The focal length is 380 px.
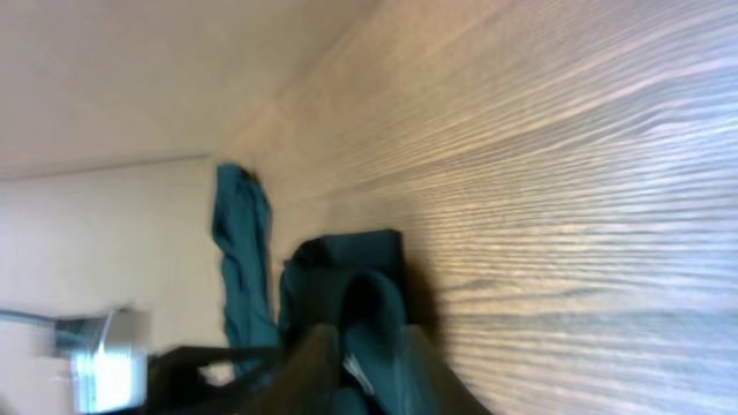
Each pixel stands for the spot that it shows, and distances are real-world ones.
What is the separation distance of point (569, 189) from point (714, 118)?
0.067 m

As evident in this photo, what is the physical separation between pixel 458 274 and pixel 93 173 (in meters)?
0.882

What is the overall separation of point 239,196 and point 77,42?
32.8 centimetres

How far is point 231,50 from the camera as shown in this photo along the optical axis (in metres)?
0.393

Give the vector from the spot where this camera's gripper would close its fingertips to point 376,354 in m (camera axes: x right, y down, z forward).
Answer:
(0.009, 0.085, 0.207)

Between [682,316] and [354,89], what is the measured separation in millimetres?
299

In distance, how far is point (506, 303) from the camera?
0.812ft

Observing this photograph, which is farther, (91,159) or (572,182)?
(91,159)

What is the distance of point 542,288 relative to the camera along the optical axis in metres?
0.226

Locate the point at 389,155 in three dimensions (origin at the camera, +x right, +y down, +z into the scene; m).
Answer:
(0.021, -0.045, 0.332)

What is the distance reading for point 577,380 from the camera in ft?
0.700

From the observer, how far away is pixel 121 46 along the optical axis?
13.52 inches

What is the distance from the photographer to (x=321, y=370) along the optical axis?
78 mm

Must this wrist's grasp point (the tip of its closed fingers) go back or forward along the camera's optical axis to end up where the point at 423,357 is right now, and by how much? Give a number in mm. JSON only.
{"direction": "back", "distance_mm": 21}

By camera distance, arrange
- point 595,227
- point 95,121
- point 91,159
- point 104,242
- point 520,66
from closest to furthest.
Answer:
1. point 595,227
2. point 520,66
3. point 95,121
4. point 91,159
5. point 104,242

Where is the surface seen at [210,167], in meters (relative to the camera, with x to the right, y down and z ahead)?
(-0.356, -0.087, 0.856)

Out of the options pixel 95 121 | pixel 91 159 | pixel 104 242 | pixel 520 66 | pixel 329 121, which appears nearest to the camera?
pixel 520 66

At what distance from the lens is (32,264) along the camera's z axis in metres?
0.759

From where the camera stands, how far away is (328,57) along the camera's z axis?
40.0cm

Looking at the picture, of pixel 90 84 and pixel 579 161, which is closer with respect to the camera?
pixel 579 161

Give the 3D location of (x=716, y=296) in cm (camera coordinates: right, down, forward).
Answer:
(15.2, 4.0, 16.1)

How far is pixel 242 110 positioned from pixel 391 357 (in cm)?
47.2

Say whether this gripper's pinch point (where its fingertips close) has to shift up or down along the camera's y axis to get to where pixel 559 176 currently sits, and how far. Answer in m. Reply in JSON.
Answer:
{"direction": "up", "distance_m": 0.051}

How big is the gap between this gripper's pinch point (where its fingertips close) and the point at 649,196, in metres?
0.164

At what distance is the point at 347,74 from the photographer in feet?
1.222

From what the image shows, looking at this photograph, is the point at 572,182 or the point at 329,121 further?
the point at 329,121

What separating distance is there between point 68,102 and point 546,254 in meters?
0.541
